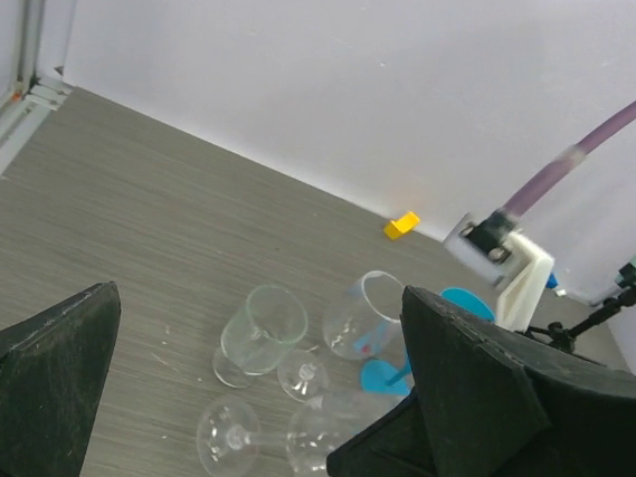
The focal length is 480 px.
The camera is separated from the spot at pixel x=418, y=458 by 10 inches.
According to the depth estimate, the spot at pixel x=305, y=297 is 26 inches from the camera.
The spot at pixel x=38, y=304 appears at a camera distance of 18 inches.
